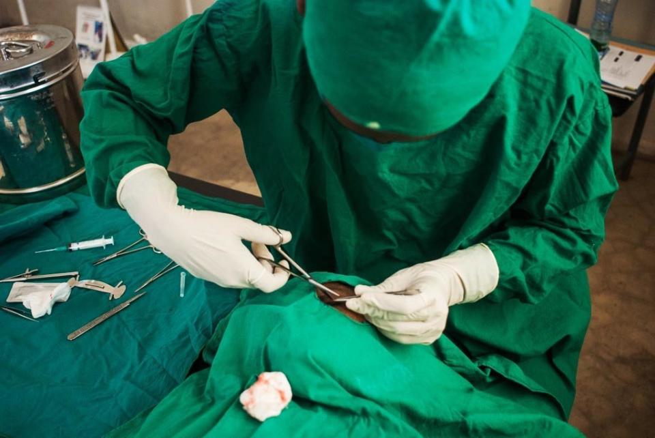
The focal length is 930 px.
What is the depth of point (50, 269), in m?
1.534
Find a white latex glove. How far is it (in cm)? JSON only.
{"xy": [200, 234], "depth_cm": 113.5}
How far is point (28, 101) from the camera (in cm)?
171.0
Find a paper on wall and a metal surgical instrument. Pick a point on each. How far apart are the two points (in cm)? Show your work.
Paper on wall: pixel (90, 37), depth ≈ 247.5 cm
Metal surgical instrument: pixel (394, 293), depth ≈ 111.3 cm
Gap across the image ≈ 91.5 cm
Depth gap = 247.5 - 111.3 = 136.2 cm
Distance = √(gap across the image² + depth gap²) = √(91.5² + 136.2²) = 164.1 cm
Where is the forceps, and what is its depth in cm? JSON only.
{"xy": [295, 265], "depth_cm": 113.9}
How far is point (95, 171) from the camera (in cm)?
117.7
